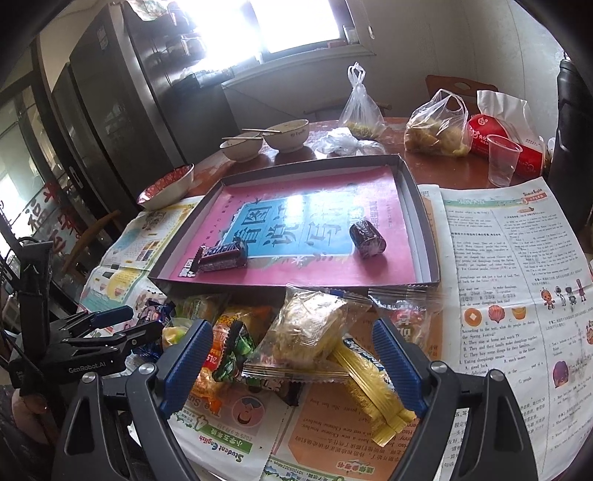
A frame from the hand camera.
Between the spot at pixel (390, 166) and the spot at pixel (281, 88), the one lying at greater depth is the spot at pixel (281, 88).
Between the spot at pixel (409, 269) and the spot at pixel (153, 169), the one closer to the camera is the spot at pixel (409, 269).
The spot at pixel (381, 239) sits 7.6 inches from the camera.
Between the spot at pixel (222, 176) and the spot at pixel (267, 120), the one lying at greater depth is the spot at pixel (267, 120).
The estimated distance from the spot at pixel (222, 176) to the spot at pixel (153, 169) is 25.7 inches.
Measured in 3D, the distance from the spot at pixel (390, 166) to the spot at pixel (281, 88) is 45.6 inches.
